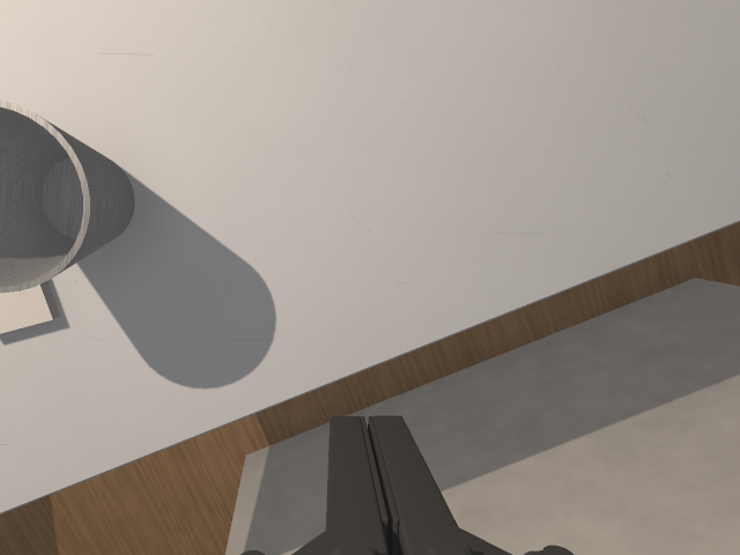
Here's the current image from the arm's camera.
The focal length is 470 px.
### Of the tile at pixel (13,309) and the surface at (391,409), which is a longer way from the camera?
the surface at (391,409)

### Depth estimate for the surface at (681,237), please.
0.364 m

### Okay, how far behind the cup at pixel (4,195) does the surface at (513,505) sit?
0.367 m

